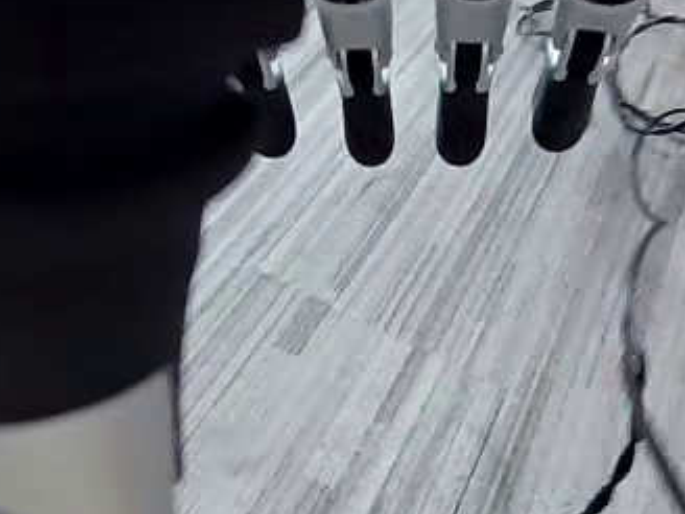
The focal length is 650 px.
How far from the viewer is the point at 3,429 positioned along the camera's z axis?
0.07 meters

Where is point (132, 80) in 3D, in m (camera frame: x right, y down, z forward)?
(-0.018, -0.015, 0.061)

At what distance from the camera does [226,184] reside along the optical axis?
0.244 feet

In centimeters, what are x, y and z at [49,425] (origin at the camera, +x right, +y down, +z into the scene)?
(-3.0, 1.8, 7.4)

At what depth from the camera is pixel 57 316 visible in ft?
0.22

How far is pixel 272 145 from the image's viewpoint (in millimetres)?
164

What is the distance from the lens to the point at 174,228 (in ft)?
0.23

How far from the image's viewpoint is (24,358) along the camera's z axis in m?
0.07

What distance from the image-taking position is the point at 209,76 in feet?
0.22

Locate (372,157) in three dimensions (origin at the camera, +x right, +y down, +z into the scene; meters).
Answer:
(0.010, -0.032, 0.218)

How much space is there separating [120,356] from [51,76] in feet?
0.10

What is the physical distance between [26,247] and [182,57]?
0.85 inches

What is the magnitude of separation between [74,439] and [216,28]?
46mm

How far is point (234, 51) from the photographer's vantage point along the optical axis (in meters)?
0.07

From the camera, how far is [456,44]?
156mm
